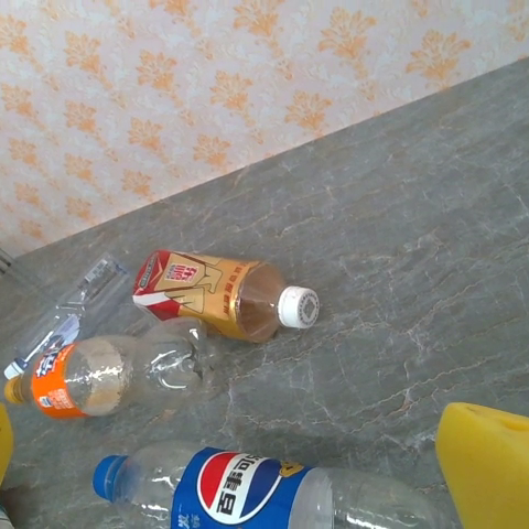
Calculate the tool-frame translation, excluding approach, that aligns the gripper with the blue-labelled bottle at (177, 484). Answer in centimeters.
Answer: Left: 2.7 centimeters and down: 15.7 centimeters
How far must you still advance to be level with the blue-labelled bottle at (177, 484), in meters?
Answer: Approximately 0.101 meters
